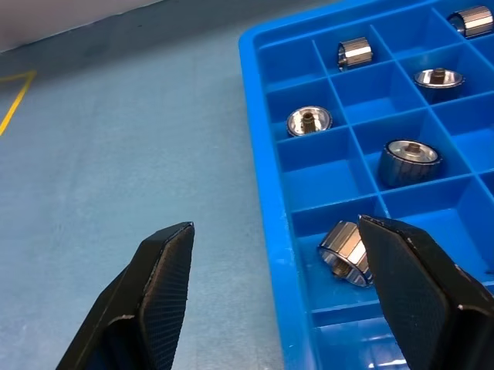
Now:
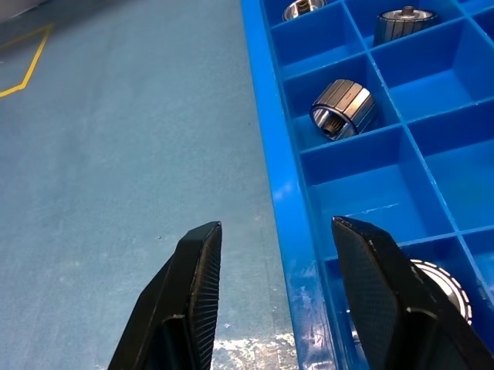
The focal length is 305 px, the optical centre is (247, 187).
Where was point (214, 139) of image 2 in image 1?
[214, 237]
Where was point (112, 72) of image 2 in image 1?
[100, 138]
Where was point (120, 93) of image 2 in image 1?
[109, 165]
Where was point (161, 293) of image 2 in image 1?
on the gripper
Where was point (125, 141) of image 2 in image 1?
[113, 225]
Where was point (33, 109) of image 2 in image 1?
[6, 169]
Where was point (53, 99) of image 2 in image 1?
[31, 160]
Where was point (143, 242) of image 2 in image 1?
hidden
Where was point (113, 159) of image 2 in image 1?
[99, 245]
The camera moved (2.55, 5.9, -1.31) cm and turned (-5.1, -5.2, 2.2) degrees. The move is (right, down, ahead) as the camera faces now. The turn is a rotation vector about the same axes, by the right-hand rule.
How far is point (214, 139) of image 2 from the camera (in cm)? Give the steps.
Same point in image 1: (214, 237)
Lens distortion: small
Corrected for the turn = (214, 237) rotated by (5.1, 5.2, -2.2) degrees = (243, 210)
Shift in y = 210 - 139 = 71 px
Pixels from centre = 210 - 187 = 23 px
Depth = (focal length * move down - pixels from centre * move ahead) / shift = (305 * 5.9 - 23 * (-1.31)) / 71 = (1799.5 - (-30.13)) / 71 = 1829.63 / 71 = 25.8 cm
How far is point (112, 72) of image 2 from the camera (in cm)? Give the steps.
Same point in image 1: (100, 138)
Lens distortion: small
Corrected for the turn = (100, 138) rotated by (5.1, 5.2, -2.2) degrees = (128, 117)
Shift in y = 117 - 72 = 45 px
Pixels from centre = 117 - 187 = -70 px
Depth = (focal length * move down - pixels from centre * move ahead) / shift = (305 * 5.9 - (-70) * (-1.31)) / 45 = (1799.5 - 91.7) / 45 = 1707.8 / 45 = 38.0 cm
